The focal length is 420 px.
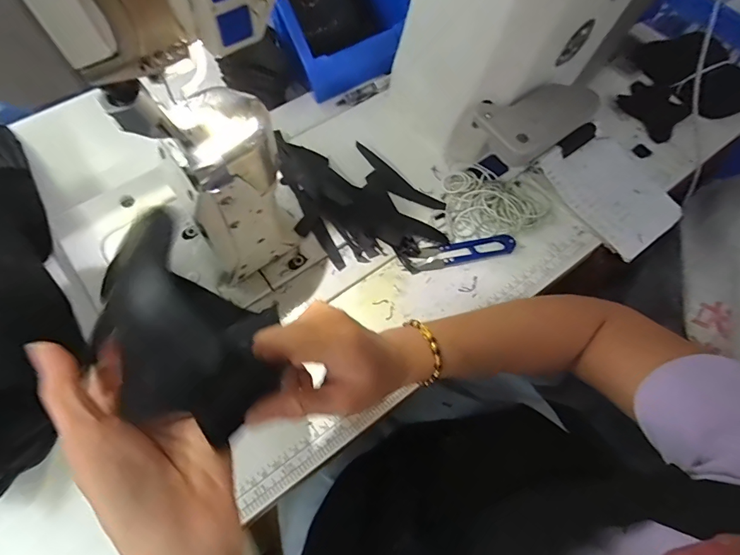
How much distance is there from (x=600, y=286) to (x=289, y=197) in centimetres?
45.4

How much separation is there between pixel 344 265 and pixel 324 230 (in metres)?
0.040

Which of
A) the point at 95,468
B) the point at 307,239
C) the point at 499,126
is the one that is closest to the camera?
the point at 95,468

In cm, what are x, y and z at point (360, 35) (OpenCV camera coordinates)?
(-1.2, -29.8, 51.1)

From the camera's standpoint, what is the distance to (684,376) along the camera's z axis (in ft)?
0.940

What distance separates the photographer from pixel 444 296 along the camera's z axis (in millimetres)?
414

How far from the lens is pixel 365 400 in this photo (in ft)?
0.846

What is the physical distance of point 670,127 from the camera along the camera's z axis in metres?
0.497

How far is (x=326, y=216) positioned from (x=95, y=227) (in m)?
0.228

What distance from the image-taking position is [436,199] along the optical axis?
0.456m

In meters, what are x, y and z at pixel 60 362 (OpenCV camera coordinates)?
(-0.154, 0.042, 0.207)

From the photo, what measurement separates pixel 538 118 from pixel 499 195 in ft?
0.285

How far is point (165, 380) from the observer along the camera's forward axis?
0.608 feet

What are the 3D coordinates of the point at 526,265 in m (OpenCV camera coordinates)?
(0.160, -0.012, 0.428)

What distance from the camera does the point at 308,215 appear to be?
0.427m

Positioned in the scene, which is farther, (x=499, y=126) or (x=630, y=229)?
(x=630, y=229)

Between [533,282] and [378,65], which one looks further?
[378,65]

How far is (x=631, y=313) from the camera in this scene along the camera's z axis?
1.193 ft

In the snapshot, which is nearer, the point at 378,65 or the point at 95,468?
the point at 95,468

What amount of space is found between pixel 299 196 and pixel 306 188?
0.011 m

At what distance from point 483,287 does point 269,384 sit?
0.845 feet

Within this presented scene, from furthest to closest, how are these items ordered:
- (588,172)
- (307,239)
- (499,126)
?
(588,172) > (307,239) > (499,126)

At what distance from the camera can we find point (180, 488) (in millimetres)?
195
